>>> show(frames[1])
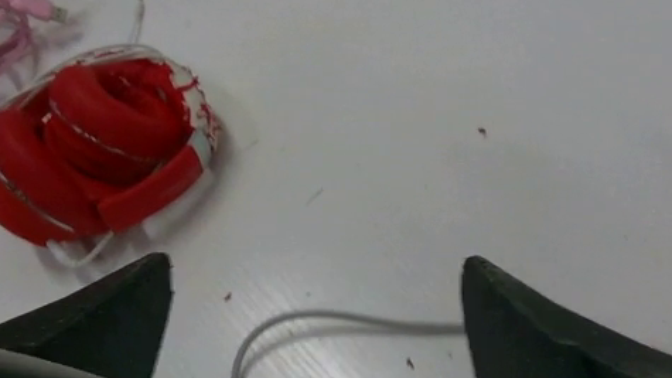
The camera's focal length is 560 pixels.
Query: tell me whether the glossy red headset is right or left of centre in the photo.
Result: left
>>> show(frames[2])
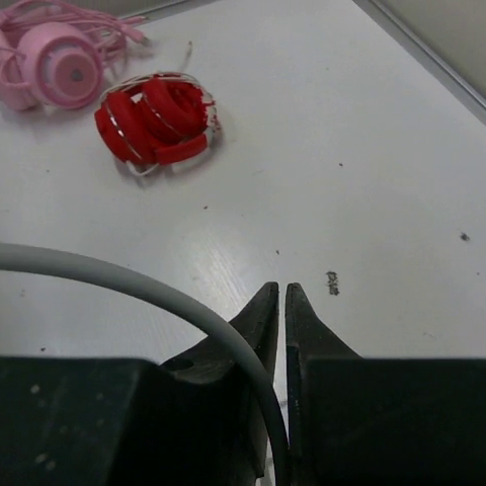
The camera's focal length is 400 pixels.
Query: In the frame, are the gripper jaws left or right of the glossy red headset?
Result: right
